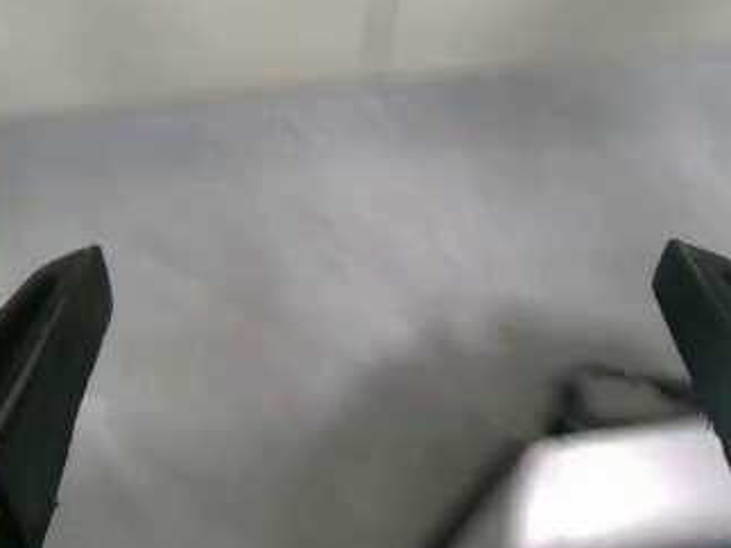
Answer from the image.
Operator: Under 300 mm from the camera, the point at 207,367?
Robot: no
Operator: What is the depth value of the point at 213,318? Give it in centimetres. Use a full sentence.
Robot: Measured from the camera, the point at 213,318 is 82.1 cm away.
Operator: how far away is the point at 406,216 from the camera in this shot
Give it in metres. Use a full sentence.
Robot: The camera is separated from the point at 406,216 by 0.856 m.
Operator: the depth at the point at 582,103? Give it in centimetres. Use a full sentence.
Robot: Measured from the camera, the point at 582,103 is 90.1 cm away.
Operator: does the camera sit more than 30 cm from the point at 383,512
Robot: yes
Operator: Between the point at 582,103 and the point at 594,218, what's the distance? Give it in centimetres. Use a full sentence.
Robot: The point at 594,218 lies at a distance from the point at 582,103 of about 14.4 cm.
